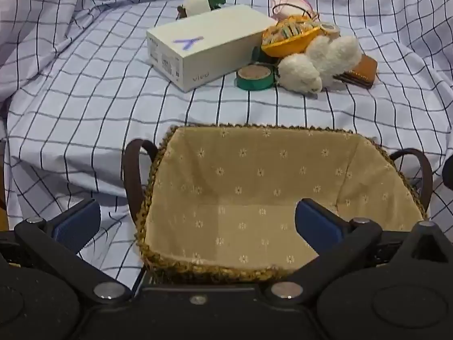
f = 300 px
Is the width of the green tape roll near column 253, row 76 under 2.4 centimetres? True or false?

false

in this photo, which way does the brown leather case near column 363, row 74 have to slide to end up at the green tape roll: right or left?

left

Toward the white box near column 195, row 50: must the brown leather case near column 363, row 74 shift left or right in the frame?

left

